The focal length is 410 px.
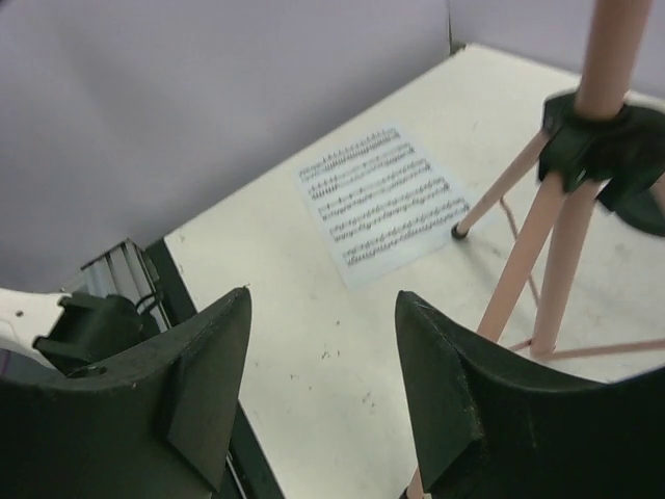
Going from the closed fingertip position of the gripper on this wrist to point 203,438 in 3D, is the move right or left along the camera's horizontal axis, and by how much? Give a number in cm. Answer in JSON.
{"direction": "left", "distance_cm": 2.6}

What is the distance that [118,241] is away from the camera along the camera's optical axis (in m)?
0.697

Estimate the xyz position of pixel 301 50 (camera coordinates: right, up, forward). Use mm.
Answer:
(-49, 337, 695)

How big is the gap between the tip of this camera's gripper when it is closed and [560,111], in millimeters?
157

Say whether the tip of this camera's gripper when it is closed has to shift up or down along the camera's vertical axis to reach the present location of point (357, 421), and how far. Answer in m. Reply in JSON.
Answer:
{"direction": "down", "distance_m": 0.156}

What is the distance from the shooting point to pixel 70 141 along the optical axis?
57.7 centimetres

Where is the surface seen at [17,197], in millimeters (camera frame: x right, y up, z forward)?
(-447, 73, 577)

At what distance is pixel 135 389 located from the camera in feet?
0.203

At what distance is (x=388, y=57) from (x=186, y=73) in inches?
15.52

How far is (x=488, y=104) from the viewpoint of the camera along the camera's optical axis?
2.198ft

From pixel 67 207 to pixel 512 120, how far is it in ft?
2.297

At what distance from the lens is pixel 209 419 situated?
0.325ft

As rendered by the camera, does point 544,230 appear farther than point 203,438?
Yes

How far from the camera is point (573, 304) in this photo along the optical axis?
1.389ft

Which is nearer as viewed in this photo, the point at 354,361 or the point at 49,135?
the point at 354,361

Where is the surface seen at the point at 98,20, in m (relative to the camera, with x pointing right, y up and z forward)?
(-0.299, 0.293, 0.521)

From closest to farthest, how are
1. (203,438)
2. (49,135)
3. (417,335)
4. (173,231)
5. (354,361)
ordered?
(203,438) < (417,335) < (354,361) < (49,135) < (173,231)

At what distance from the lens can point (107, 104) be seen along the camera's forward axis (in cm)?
57.7

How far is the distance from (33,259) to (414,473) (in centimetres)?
63.3

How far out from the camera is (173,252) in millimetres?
659

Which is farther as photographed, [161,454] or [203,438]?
[203,438]

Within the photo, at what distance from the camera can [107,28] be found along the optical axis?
0.531m

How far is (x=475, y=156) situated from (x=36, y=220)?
0.663 m

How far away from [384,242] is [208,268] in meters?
0.266

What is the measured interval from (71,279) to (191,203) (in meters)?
0.236

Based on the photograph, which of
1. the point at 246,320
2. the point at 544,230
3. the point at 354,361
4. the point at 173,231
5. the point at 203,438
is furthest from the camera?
the point at 173,231

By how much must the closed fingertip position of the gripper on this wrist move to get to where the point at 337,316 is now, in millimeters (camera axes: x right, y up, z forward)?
(11, -64, 346)
